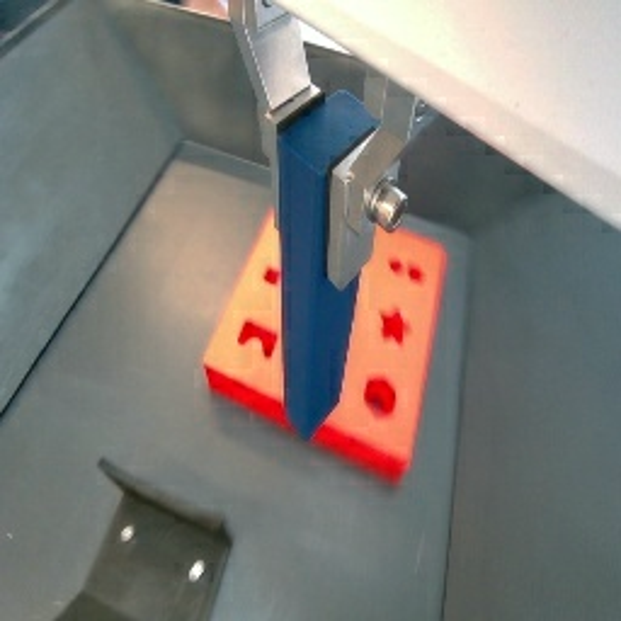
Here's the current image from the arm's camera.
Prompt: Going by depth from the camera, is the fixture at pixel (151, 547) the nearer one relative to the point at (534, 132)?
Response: No.

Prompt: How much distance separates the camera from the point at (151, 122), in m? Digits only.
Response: 0.606

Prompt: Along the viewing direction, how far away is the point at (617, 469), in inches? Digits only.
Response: 12.1

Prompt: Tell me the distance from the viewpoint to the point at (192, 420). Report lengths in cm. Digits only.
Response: 43.2

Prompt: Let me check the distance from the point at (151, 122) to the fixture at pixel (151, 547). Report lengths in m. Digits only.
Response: 0.477

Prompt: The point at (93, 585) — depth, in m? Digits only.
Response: 0.351

